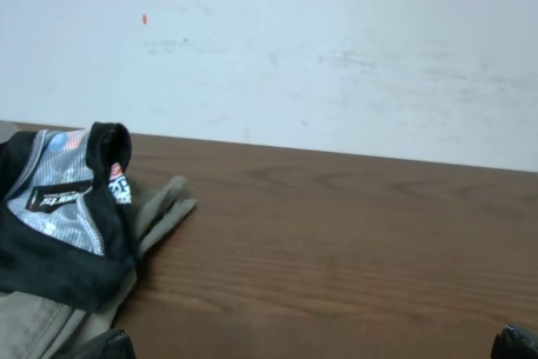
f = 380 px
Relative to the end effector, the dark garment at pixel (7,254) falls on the left.
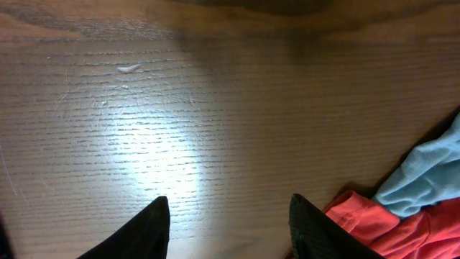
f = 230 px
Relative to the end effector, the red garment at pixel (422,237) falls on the right.
